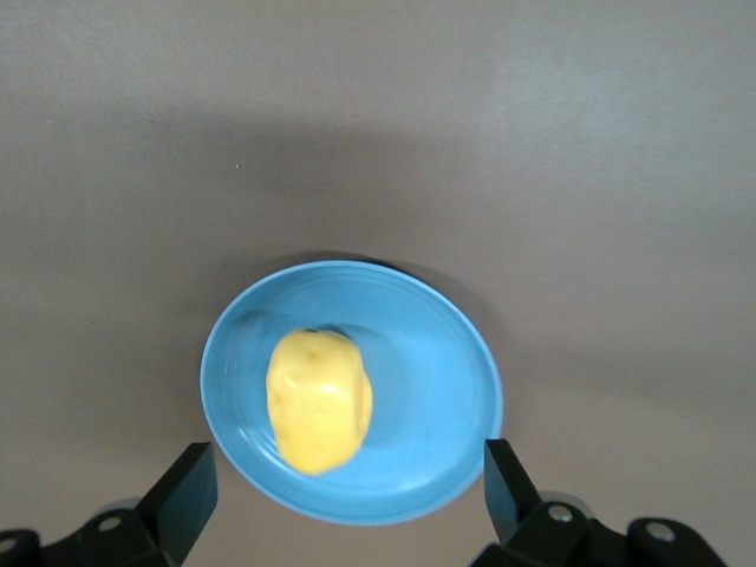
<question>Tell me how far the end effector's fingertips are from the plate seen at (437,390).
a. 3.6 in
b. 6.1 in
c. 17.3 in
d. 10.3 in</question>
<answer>b.</answer>
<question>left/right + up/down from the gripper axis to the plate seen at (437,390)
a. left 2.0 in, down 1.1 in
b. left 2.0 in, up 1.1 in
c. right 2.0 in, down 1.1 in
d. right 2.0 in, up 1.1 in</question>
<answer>c.</answer>
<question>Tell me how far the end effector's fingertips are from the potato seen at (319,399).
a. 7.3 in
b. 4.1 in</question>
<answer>b.</answer>
